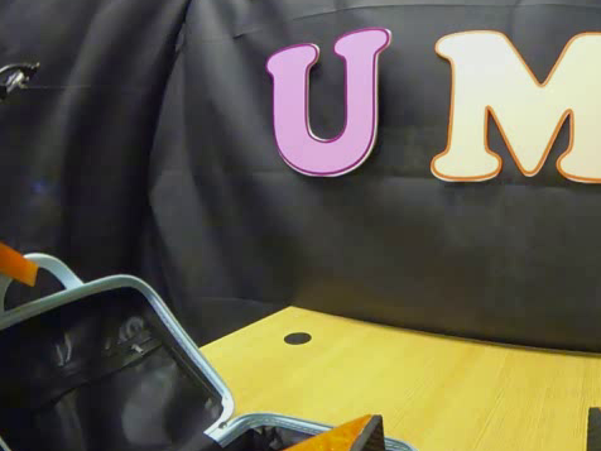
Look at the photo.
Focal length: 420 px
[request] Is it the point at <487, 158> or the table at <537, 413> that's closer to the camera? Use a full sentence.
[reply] From the camera's viewpoint, the closer of the point at <487, 158> and the table at <537, 413> is the table at <537, 413>.
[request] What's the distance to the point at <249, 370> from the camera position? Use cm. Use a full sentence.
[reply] From the lens, the point at <249, 370> is about 65.3 cm away.
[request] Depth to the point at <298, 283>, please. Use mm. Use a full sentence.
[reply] The range from the camera to the point at <298, 283> is 887 mm.
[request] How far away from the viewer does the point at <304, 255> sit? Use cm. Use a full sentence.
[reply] The distance between the lens and the point at <304, 255> is 83.7 cm.
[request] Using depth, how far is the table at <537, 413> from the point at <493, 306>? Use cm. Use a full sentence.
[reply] The Euclidean distance from the table at <537, 413> to the point at <493, 306> measures 25.3 cm.
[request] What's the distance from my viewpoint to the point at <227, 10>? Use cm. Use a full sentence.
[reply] Relative to the camera, the point at <227, 10> sits at a depth of 95.4 cm.
